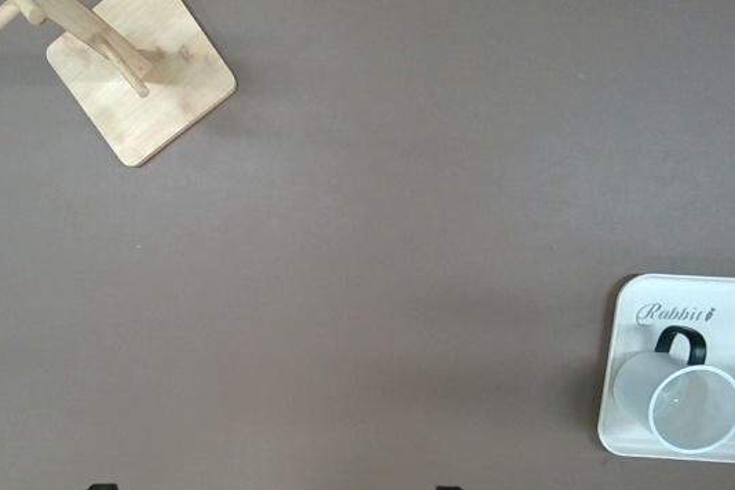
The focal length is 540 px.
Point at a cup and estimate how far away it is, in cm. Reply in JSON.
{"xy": [688, 403], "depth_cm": 59.9}
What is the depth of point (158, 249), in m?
0.636
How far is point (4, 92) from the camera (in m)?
0.615
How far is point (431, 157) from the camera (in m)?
0.602
